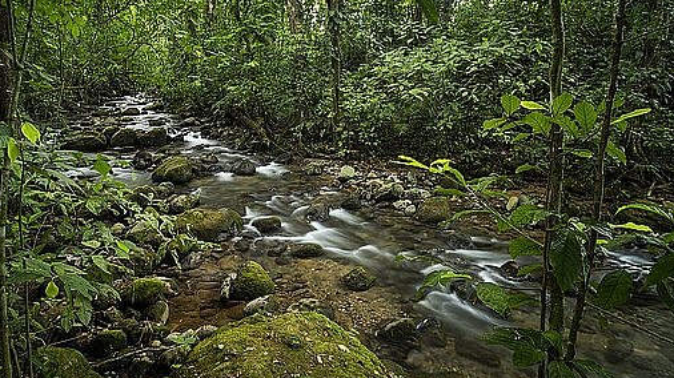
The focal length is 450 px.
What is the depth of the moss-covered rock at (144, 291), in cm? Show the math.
Opposite edges: (121, 301), (165, 282)
True size ≈ 37.4 cm
Size in the image = sqrt((165 - 121)^2 + (301 - 282)^2) = 48 px
Depth = focal length * true size / size in the image = 450 * 37.4 / 48 = 350.6 cm
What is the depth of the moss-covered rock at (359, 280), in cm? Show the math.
Opposite edges: (340, 279), (375, 279)
True size ≈ 33.4 cm
Size in the image = 375 - 340 = 35 px
Depth = focal length * true size / size in the image = 450 * 33.4 / 35 = 429.4 cm
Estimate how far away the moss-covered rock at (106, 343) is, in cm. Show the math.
Opposite edges: (89, 343), (127, 343)
True size ≈ 24.1 cm
Size in the image = 127 - 89 = 38 px
Depth = focal length * true size / size in the image = 450 * 24.1 / 38 = 285.4 cm
